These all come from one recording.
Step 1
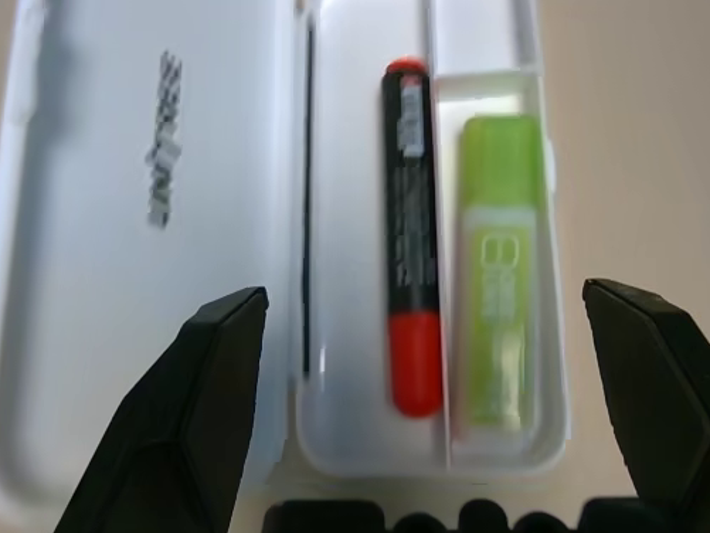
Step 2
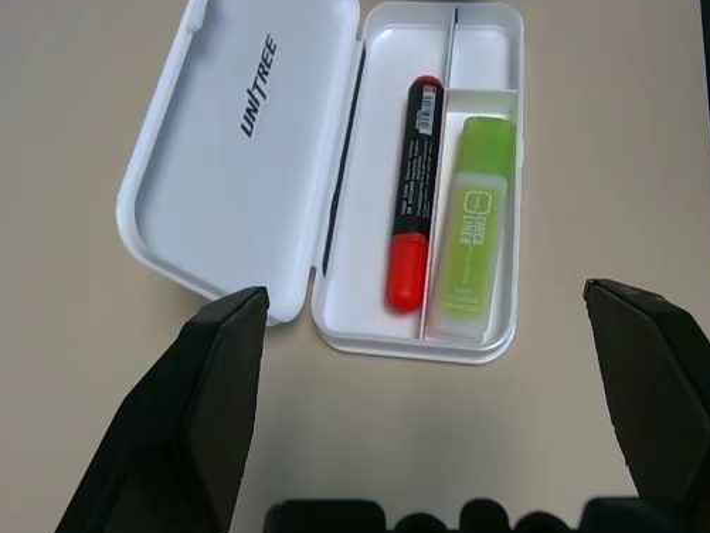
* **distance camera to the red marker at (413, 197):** 257 millimetres.
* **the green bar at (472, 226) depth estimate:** 252 millimetres.
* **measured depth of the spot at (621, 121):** 282 millimetres.
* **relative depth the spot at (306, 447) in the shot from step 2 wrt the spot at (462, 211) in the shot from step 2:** -34 millimetres.
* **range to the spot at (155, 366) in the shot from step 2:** 92 millimetres.
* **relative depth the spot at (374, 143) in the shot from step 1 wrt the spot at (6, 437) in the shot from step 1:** 89 millimetres.
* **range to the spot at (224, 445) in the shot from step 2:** 94 millimetres.
